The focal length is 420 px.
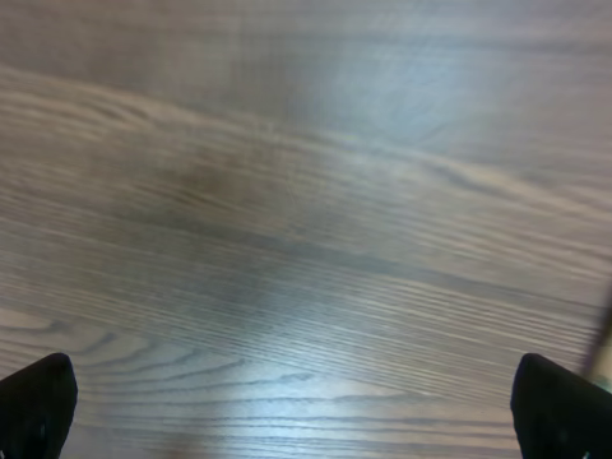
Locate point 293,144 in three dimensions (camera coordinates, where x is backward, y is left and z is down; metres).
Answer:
(-0.257, 0.008, -0.053)

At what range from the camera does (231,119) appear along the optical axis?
25.3 cm

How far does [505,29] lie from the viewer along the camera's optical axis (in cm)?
24.6

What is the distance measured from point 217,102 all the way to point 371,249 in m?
0.134

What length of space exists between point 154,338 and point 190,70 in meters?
0.179

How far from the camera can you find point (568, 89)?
0.832 ft

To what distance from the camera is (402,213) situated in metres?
0.268

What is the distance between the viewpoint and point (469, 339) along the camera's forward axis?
0.944 feet

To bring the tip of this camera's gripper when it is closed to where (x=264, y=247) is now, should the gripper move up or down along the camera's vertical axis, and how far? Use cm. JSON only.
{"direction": "up", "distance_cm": 2.2}

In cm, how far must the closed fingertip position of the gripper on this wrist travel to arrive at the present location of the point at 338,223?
17.9

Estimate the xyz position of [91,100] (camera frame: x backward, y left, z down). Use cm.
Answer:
(-24.9, 13.3, -8.0)

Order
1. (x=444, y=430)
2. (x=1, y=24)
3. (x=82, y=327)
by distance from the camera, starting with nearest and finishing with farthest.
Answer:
1. (x=1, y=24)
2. (x=82, y=327)
3. (x=444, y=430)

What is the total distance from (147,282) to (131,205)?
53 mm

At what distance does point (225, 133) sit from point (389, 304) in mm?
155

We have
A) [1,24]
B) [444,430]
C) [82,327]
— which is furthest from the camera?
[444,430]

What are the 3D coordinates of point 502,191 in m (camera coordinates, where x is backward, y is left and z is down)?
(-0.266, -0.124, -0.024)

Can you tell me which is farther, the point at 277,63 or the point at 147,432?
the point at 147,432

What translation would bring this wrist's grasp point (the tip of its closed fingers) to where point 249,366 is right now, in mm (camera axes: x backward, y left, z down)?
(-194, 35, 63)

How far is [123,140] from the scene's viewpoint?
0.254m

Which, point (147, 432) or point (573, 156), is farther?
point (147, 432)

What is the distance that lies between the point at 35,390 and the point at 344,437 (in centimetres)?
26.8

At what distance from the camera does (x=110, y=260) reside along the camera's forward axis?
27.1 cm

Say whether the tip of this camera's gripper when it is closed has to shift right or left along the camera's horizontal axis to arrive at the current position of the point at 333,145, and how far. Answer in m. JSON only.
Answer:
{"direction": "right", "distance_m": 0.022}

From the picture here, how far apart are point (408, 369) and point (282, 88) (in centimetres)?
20.6

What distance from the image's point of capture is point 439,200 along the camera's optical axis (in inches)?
10.49

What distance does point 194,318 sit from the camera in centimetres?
28.1

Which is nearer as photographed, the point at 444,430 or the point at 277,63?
the point at 277,63
